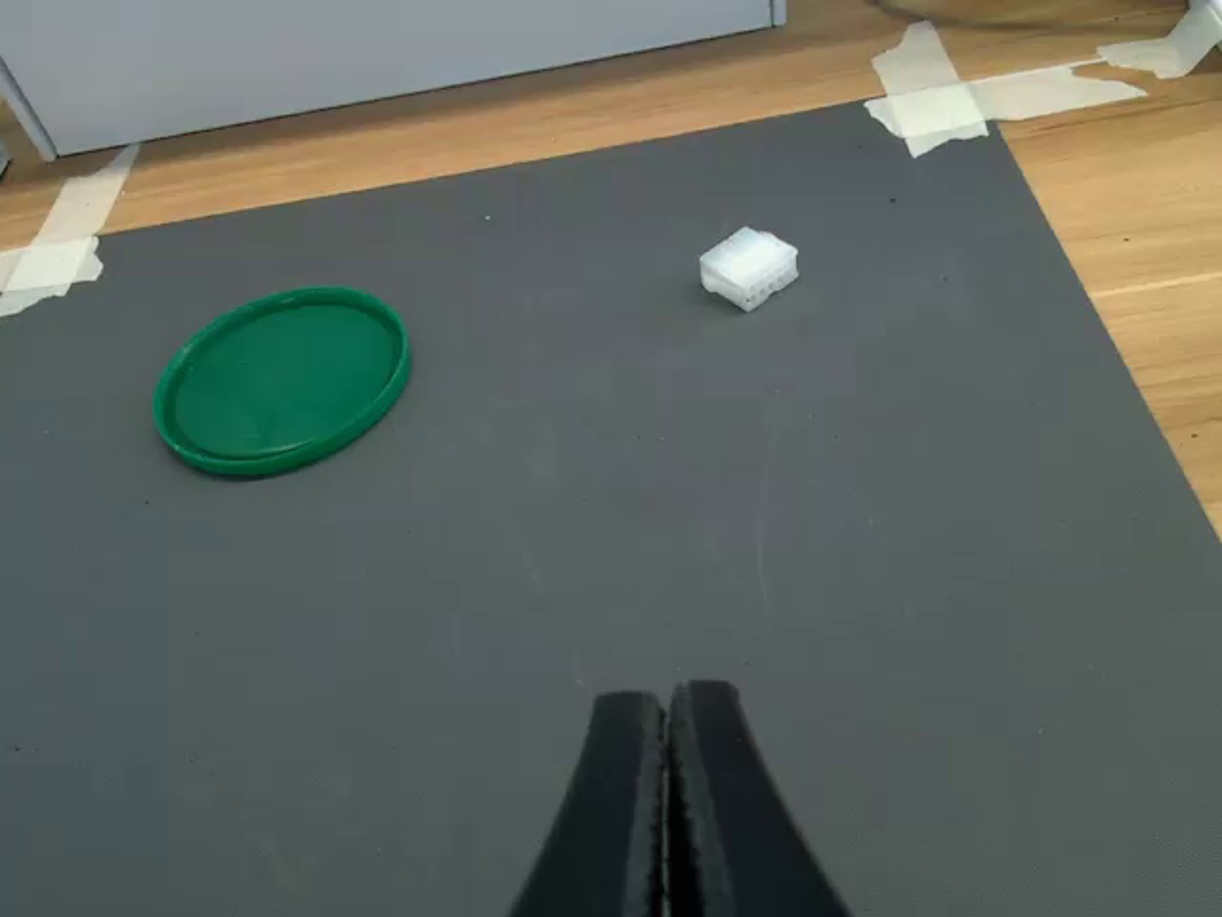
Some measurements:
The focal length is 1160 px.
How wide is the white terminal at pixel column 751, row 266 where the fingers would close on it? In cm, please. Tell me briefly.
3.0 cm or so.
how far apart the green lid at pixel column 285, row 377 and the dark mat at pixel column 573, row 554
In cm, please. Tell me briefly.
It's about 14.0 cm.
